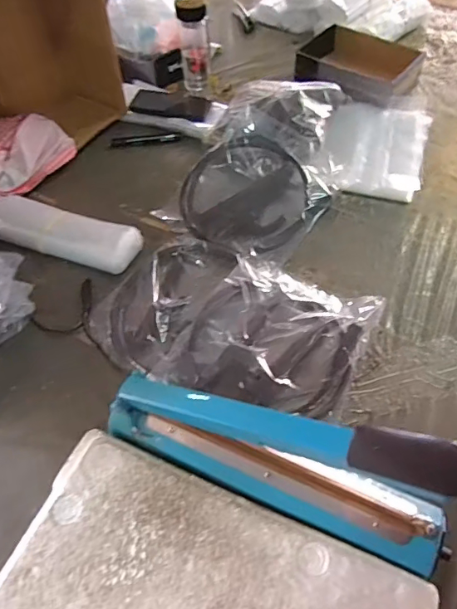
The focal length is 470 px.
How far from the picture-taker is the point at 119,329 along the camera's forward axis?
688 mm

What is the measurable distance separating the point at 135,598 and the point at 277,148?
728 millimetres

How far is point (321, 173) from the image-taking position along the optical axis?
0.874 m

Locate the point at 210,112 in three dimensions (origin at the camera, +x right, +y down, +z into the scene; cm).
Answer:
(-3.7, -39.8, 98.6)

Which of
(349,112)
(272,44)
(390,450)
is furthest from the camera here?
(272,44)

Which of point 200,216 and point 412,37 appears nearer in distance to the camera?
point 200,216

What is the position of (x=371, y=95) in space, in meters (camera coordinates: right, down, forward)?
(0.311, -0.457, 1.033)

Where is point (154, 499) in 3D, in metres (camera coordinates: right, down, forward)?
(-0.079, 0.211, 0.505)

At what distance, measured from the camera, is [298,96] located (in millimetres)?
918

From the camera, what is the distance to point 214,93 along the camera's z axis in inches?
42.05

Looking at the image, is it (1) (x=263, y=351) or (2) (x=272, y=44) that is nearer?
(1) (x=263, y=351)

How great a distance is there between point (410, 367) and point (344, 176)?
1.313ft

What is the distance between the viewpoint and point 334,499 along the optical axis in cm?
48.6

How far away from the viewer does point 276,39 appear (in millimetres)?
1198

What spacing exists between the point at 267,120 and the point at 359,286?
36.4 centimetres

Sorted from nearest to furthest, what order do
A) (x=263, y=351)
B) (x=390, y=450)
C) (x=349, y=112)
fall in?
(x=390, y=450), (x=263, y=351), (x=349, y=112)

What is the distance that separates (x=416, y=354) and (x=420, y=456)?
339 millimetres

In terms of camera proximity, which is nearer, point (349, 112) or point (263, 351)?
point (263, 351)

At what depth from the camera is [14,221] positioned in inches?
31.20

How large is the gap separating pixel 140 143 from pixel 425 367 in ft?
2.255

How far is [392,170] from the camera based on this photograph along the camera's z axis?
0.898 metres

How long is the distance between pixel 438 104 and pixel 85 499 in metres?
1.046

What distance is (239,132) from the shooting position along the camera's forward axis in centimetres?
86.5
